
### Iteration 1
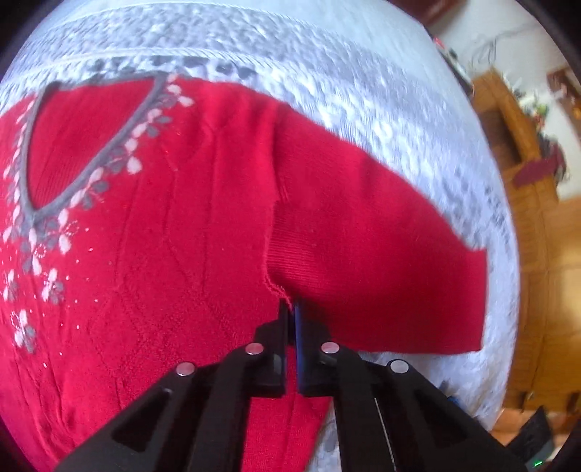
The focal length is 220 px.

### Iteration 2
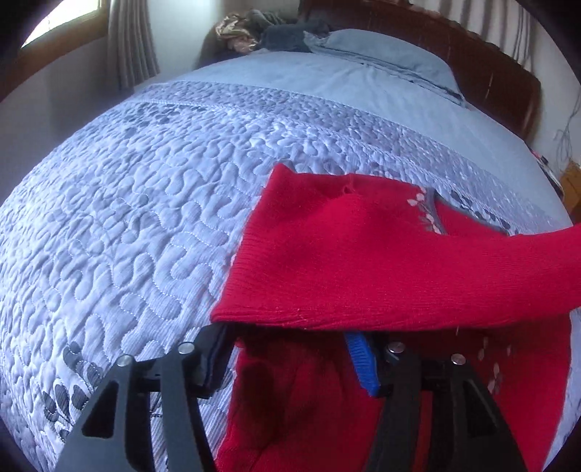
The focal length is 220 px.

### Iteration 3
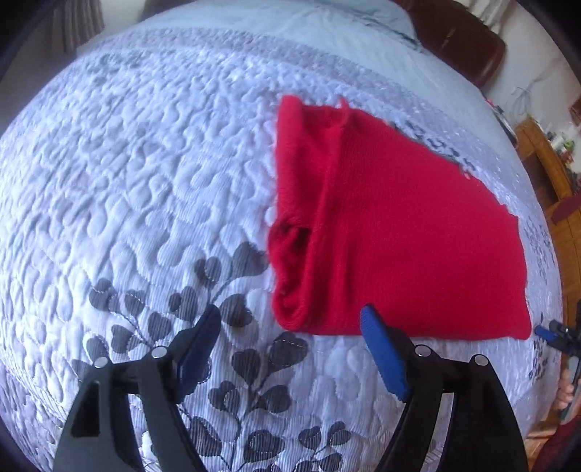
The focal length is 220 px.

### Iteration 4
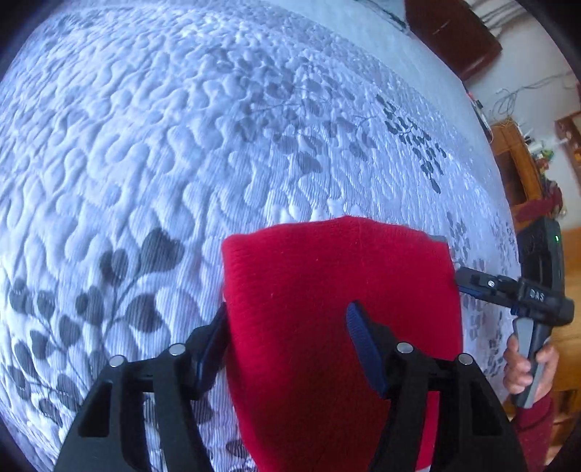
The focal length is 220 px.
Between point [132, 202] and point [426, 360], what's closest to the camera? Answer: Point [426, 360]
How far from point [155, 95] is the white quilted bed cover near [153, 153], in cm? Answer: 6.1 cm
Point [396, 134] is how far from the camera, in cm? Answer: 26.9 cm
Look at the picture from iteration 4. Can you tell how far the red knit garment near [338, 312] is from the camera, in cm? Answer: 12.5 cm
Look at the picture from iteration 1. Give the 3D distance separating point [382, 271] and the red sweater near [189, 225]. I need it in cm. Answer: 13.0 cm
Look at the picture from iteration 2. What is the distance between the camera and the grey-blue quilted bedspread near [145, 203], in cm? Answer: 18.4 cm
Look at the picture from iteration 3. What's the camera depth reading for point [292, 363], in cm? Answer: 13.1 cm
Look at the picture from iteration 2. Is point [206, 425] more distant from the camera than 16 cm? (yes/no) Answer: No
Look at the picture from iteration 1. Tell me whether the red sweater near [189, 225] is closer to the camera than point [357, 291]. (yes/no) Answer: Yes
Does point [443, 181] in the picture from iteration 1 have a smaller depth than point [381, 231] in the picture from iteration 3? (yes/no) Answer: No
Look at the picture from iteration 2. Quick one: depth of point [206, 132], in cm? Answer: 26.5 cm
